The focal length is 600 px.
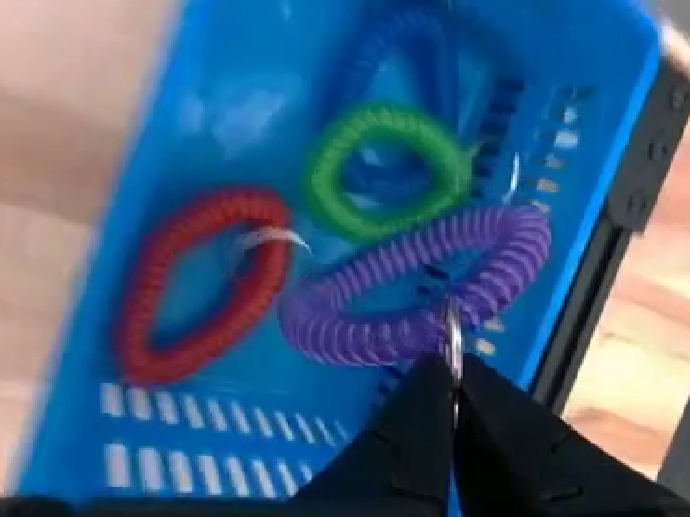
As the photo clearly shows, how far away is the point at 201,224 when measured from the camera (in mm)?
158

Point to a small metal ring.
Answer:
(451, 330)

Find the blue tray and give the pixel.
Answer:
(577, 106)

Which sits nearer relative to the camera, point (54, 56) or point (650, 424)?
point (54, 56)

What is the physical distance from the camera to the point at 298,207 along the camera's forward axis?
17.8cm

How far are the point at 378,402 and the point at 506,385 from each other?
0.121m

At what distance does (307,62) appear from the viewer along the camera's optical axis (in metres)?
0.169

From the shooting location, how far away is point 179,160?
16.1 centimetres

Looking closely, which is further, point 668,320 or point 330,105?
point 668,320

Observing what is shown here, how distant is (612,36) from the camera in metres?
0.154

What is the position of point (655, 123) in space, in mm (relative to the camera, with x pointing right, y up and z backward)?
(110, 48, -207)

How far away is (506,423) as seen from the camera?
7.5 centimetres

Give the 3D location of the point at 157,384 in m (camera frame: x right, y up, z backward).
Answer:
(-0.050, -0.034, -0.165)

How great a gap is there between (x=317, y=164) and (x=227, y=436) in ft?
0.256

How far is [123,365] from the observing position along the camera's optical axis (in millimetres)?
160

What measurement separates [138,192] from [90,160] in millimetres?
58

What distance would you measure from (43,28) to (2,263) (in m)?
0.056

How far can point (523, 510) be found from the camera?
60 millimetres
